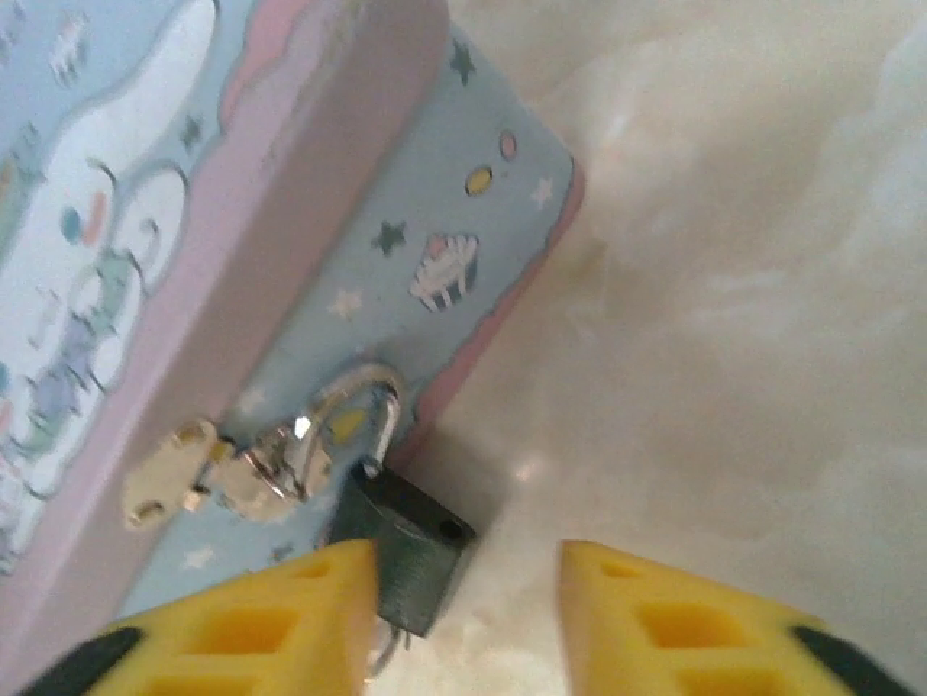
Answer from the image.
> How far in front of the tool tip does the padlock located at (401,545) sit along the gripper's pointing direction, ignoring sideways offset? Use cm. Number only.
2.1
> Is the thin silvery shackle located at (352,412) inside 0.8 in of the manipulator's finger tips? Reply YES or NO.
NO
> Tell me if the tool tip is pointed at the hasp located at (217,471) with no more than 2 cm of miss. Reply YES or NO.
NO
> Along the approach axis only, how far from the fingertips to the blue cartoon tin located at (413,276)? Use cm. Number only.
3.1
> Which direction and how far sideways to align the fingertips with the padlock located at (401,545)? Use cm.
1.3 to the left
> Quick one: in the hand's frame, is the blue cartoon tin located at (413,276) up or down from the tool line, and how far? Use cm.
4.0 up
